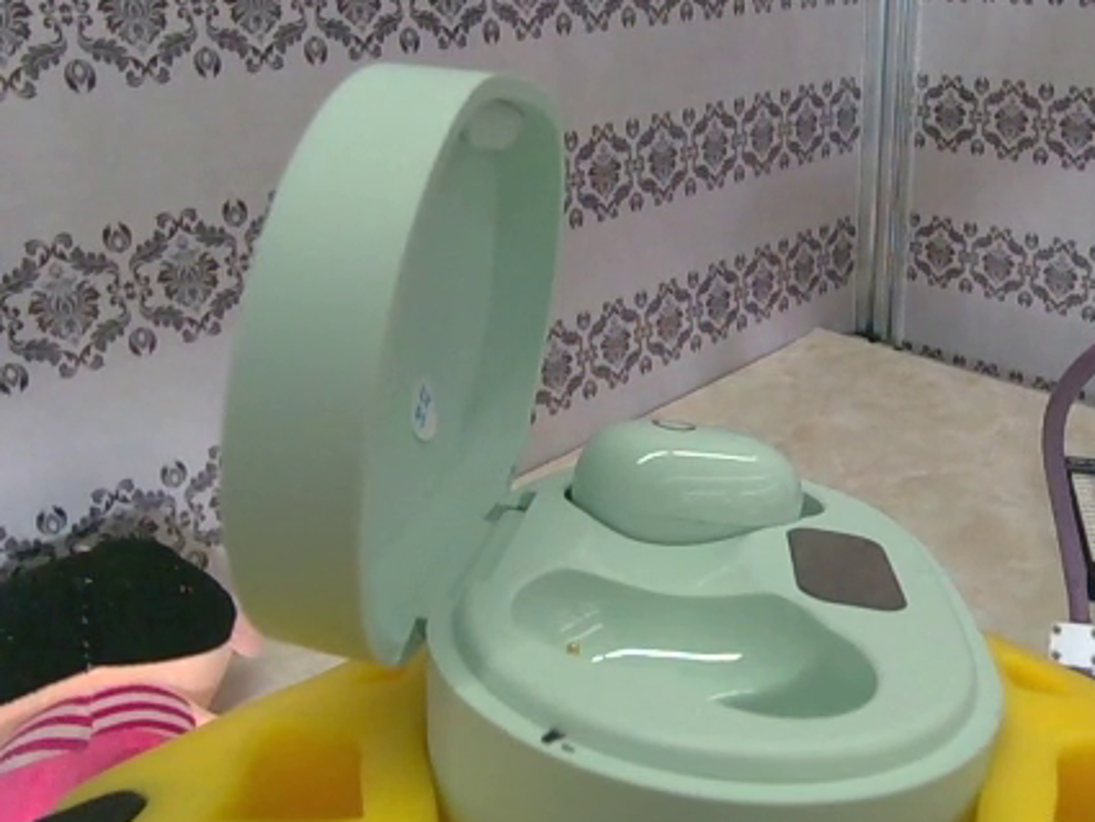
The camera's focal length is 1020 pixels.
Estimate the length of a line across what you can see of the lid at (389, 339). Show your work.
Real span ≈ 4.2 cm
Endpoints: (332, 650), (440, 70)
Span in pixels = sqrt((440 - 332)^2 + (650 - 70)^2) = 590 px
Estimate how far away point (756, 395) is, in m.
0.85
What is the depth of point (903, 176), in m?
0.97
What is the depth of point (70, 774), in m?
0.39
